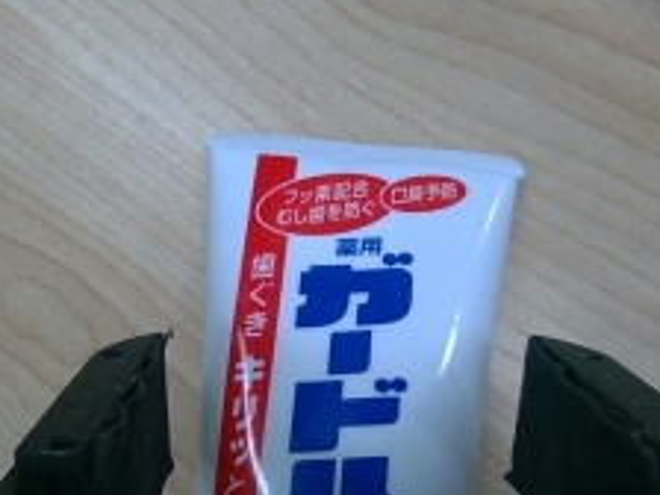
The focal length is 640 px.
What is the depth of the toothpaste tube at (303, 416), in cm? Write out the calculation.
Real size ≈ 4.6 cm
Edges: (204, 412), (478, 424)
Apparent size = √((478 - 204)² + (424 - 412)²) = 274 px
Distance = focal length · real size / apparent size = 640 · 4.6 / 274 = 10.7 cm
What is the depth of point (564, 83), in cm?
13.1
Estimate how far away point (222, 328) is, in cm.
11.2
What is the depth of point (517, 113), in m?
0.131
